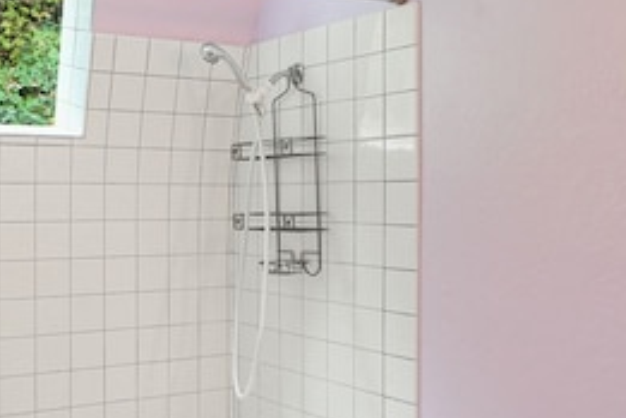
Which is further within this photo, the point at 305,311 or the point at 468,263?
the point at 305,311

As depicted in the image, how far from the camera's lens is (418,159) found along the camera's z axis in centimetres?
231

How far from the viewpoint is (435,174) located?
7.46 ft

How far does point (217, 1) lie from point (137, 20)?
0.29 meters

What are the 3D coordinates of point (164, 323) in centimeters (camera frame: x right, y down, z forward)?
(-51, 39, 285)

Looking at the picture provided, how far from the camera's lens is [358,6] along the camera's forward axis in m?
2.49

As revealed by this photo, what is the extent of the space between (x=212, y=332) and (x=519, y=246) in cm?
126

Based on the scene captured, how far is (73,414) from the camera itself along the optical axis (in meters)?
2.64

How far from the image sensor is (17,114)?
8.60 feet

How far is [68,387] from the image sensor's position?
2628 millimetres

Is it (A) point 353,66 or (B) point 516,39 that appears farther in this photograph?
(A) point 353,66

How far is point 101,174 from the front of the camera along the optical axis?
2682mm

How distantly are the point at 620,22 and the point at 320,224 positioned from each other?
1.03 m

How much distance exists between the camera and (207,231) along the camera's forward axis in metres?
2.94

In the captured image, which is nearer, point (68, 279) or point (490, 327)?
point (490, 327)

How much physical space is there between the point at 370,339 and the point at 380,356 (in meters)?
0.06

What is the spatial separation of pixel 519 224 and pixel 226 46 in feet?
4.14

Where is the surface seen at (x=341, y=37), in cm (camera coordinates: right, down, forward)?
(7, -50, 255)

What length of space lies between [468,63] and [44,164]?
1283mm

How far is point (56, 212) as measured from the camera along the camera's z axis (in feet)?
8.49

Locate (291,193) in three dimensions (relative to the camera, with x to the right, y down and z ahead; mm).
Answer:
(-76, -49, 2726)
